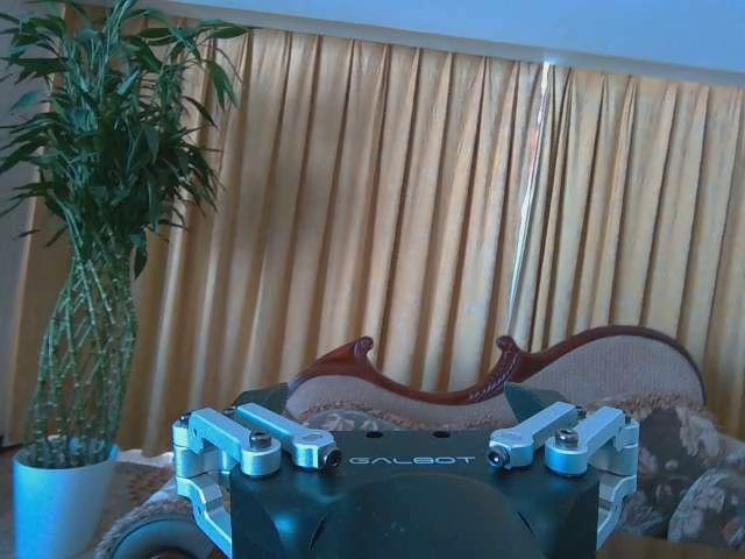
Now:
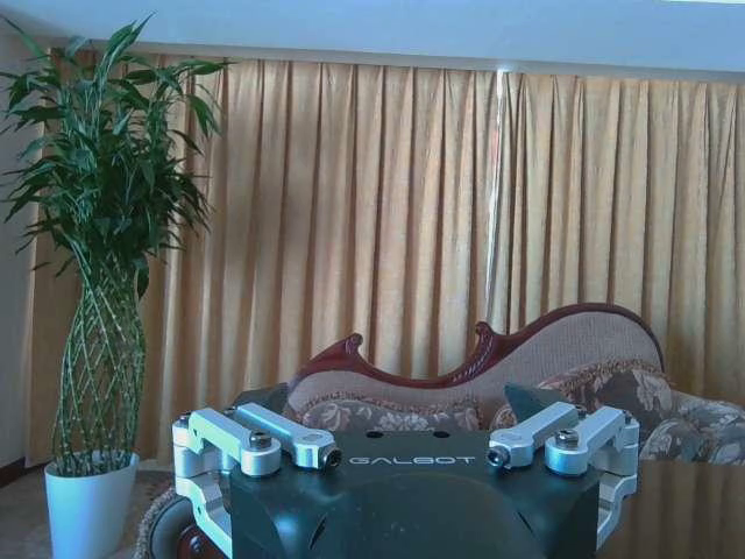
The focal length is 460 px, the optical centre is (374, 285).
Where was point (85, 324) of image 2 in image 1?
[72, 301]
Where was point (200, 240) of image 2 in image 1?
[207, 220]
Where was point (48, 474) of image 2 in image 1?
[17, 463]
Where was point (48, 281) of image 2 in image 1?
[40, 251]
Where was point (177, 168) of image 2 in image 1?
[187, 138]
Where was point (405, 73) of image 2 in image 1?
[443, 59]
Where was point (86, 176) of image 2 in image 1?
[83, 137]
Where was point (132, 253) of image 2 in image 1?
[129, 227]
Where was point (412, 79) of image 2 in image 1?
[450, 66]
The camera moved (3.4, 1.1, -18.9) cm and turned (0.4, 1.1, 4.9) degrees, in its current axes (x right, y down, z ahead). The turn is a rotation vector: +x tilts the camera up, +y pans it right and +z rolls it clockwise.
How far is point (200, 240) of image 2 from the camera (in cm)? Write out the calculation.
In image 1: (207, 220)
Lens distortion: small
Without the rotation = (207, 220) rotated by (-0.4, -1.1, -4.9) degrees = (192, 238)
Parallax in x = 192 − 200 = -8 px, too small to triangulate
Depth ≈ 253.2 cm
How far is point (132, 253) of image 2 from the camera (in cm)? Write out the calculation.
In image 1: (129, 227)
Lens distortion: small
Without the rotation = (129, 227) rotated by (-0.4, -1.1, -4.9) degrees = (114, 251)
Parallax in x = 114 − 132 = -18 px
Pixels from centre = 114 − 374 = -260 px
Depth = (focal length × move right − pixels from centre × move ahead) / parallax = (460 × 3.4 − (-260) × (-18.9)) / (-18) = (1564 − 4914) / (-18) = -3350 / (-18) = 186.1 cm
